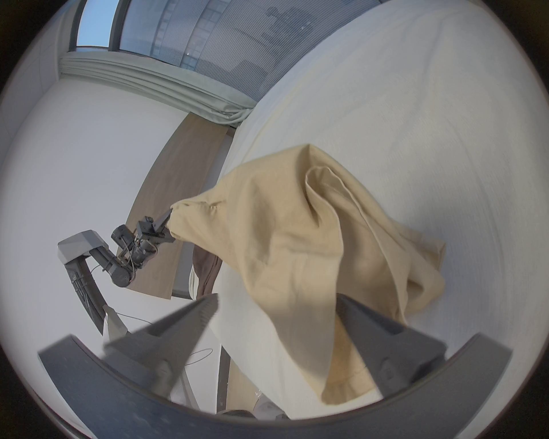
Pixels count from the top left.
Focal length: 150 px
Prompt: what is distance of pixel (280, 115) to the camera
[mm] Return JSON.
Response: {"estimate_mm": 448}

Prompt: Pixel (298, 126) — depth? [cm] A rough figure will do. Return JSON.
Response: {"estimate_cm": 32}

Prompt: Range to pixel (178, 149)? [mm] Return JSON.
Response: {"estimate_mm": 932}

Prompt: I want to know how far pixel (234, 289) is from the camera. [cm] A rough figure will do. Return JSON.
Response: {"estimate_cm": 33}

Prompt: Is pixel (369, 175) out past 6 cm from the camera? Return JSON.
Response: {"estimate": true}

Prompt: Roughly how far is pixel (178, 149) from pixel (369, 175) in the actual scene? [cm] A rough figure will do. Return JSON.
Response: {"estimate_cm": 123}

